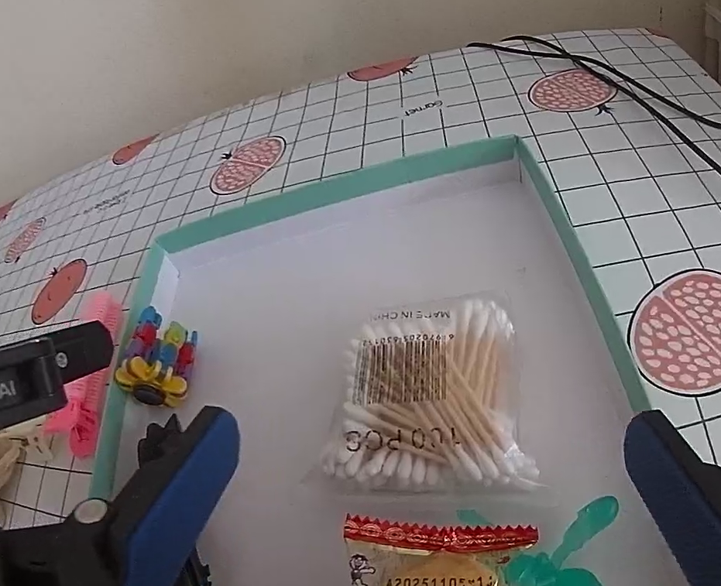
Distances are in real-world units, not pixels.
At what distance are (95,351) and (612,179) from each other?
0.264 metres

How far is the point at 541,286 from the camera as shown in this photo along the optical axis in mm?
201

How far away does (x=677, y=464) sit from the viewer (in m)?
0.071

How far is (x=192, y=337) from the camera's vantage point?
235 mm

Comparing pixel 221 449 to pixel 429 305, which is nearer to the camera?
pixel 221 449

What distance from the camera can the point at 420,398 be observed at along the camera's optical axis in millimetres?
153

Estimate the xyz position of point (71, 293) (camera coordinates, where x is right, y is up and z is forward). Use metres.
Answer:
(-0.234, -0.002, 0.333)

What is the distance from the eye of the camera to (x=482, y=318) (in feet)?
0.561

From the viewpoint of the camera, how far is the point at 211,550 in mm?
173

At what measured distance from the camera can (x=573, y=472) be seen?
0.148 m

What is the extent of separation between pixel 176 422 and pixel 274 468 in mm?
48

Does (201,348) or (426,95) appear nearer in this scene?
(201,348)

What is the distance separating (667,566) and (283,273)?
0.737ft

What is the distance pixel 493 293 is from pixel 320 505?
0.117 meters

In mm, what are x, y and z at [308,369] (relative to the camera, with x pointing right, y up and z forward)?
(-24, -35, 214)

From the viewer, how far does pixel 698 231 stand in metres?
0.192

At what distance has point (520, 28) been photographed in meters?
0.399

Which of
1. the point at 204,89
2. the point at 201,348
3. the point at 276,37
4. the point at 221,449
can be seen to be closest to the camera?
the point at 221,449

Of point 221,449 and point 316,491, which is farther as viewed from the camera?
point 316,491

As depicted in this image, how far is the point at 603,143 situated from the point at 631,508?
0.693 ft

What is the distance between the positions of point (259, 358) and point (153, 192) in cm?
23.7

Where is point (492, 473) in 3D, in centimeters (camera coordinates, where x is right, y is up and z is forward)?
(4.0, -5.7, 13.7)

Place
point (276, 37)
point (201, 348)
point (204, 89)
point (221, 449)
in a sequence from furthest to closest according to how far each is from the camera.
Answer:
point (204, 89)
point (276, 37)
point (201, 348)
point (221, 449)
